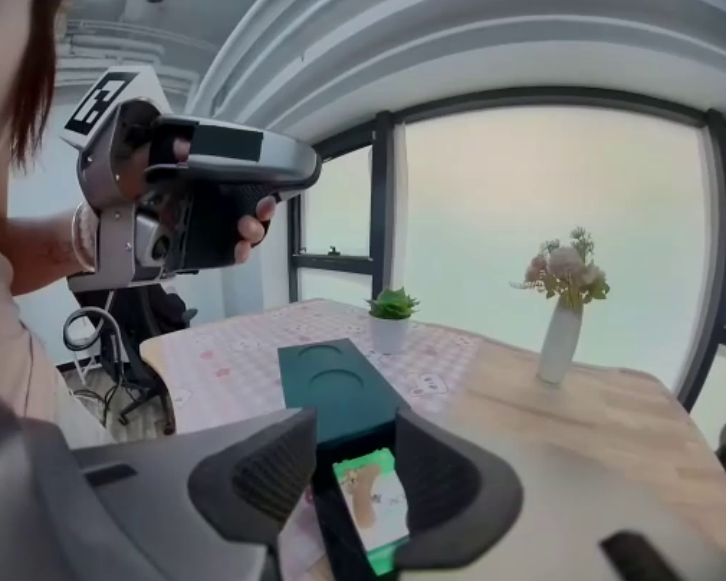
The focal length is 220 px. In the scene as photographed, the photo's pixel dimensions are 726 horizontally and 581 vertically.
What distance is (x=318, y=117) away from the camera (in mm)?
1115

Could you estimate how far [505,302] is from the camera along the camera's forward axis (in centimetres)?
94.2

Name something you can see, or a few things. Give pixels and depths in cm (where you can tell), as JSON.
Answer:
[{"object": "container", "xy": [338, 560]}, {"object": "small package", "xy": [371, 501], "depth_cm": 16.4}]

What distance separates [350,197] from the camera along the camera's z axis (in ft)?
4.648

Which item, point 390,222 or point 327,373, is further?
point 390,222

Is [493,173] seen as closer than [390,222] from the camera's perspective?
Yes

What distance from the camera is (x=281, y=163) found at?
11.2cm

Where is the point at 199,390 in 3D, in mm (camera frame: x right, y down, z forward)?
(-322, 195, 337)

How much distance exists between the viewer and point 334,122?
3.923ft

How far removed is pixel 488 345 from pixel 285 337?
0.616m

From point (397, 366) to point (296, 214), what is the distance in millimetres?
1625

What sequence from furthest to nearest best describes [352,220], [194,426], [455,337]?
[352,220]
[455,337]
[194,426]

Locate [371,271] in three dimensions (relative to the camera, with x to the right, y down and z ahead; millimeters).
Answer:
(52, -117, 1301)

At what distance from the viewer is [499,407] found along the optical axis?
1.111 feet

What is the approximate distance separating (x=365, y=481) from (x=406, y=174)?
4.334 ft

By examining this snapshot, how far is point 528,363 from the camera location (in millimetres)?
491

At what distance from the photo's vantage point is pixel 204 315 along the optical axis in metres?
1.880

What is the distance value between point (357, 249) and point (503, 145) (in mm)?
1024
